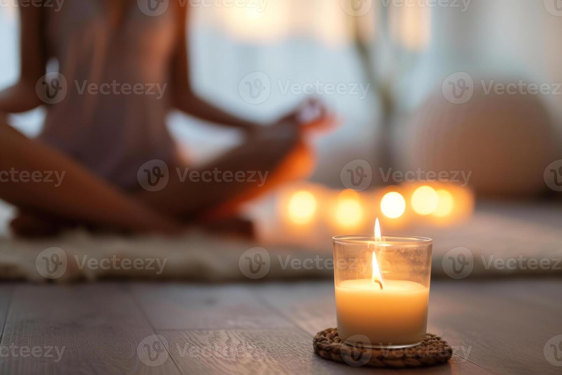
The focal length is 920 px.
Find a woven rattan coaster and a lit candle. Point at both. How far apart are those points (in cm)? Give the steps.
Woven rattan coaster: pixel (382, 355), depth ≈ 69.2 cm
Lit candle: pixel (379, 293), depth ≈ 69.6 cm
Offset across the image ≈ 4.6 cm
Depth offset = 69.6 - 69.2 = 0.4 cm
Straight-line distance = sqrt(offset across the image^2 + depth offset^2) = sqrt(4.6^2 + 0.4^2) = 4.6 cm
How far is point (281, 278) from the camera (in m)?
0.984
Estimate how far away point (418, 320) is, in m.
0.702
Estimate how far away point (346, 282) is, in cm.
71.1
